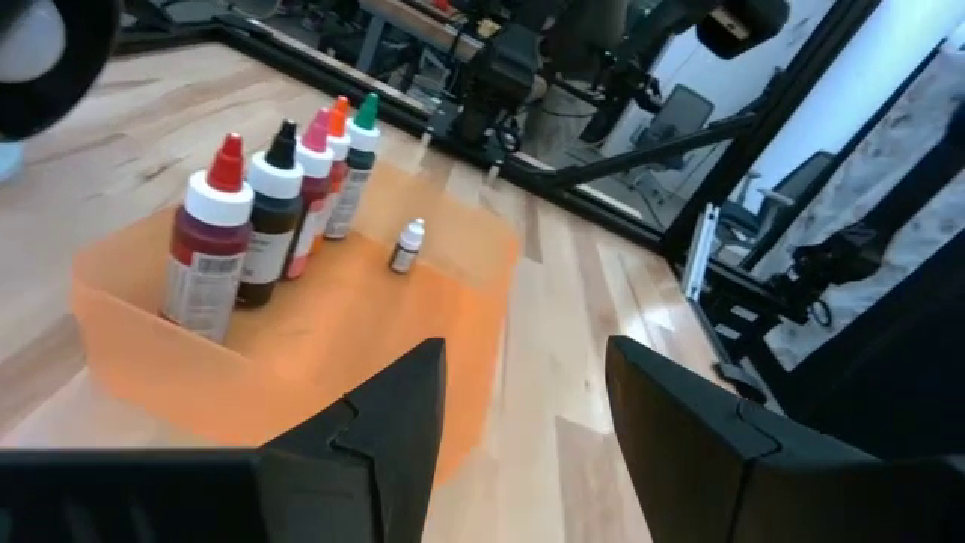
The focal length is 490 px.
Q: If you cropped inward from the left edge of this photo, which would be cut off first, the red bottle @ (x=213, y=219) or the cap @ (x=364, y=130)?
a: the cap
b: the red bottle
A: b: the red bottle
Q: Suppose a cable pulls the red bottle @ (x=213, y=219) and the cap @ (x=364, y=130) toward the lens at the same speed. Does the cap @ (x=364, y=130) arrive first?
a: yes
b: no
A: b: no
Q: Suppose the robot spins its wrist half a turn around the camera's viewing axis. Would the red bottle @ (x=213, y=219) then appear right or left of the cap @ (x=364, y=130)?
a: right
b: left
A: a: right
